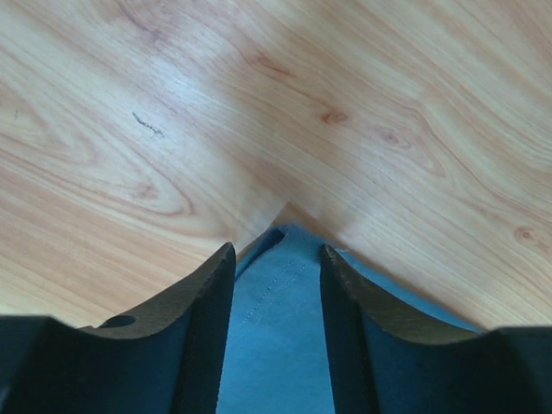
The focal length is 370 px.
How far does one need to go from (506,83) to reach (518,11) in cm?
2.2

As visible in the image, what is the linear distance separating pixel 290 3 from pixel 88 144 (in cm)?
8.8

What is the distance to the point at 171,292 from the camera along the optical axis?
9.5 cm

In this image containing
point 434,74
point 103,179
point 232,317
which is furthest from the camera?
point 232,317

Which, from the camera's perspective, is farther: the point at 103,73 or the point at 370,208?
the point at 370,208

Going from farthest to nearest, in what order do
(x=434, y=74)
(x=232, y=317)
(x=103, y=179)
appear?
(x=232, y=317) > (x=103, y=179) > (x=434, y=74)

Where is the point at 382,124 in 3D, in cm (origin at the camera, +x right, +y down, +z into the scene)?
(3.8, -2.9, 12.9)

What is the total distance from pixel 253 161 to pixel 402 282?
0.09m

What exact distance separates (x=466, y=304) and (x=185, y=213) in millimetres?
136

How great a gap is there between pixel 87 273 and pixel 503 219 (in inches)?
7.17

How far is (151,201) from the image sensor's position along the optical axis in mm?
146

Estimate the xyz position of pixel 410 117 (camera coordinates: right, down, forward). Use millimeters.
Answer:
(48, -31, 127)

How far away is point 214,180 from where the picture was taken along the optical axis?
0.462ft

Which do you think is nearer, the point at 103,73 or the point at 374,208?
the point at 103,73

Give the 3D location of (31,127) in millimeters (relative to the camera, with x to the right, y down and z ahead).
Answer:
(-89, -29, 132)

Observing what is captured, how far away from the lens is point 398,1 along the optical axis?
11.0 centimetres

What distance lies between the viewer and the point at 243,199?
14.5 centimetres

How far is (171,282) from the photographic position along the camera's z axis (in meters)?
0.17

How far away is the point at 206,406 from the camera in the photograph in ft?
0.29

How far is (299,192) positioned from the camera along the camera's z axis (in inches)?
5.62

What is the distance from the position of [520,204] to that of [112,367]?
0.15 meters

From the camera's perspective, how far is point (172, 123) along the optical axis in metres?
0.13

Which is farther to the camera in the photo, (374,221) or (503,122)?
(374,221)
